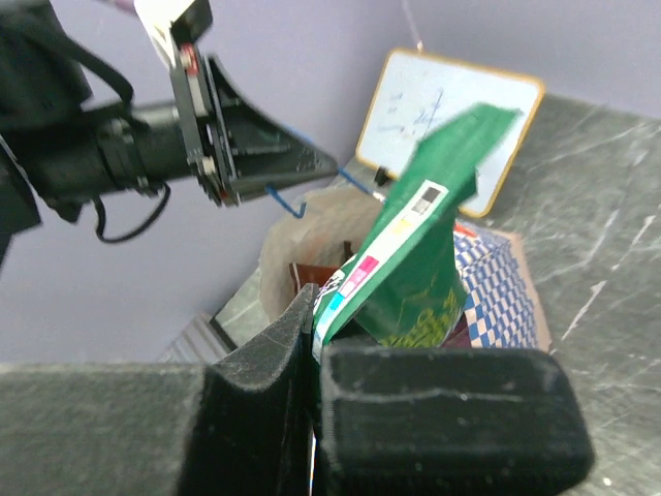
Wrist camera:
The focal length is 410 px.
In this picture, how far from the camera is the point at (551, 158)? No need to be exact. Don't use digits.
Sixty-five centimetres
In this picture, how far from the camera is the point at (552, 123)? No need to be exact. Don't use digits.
Sixty-eight centimetres
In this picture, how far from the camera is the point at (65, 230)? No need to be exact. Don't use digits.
Fifty-eight centimetres
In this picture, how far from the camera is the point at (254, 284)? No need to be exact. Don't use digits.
Eighty centimetres
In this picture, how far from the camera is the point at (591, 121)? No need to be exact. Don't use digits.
Sixty-five centimetres
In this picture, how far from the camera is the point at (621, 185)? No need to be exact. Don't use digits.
Fifty-eight centimetres
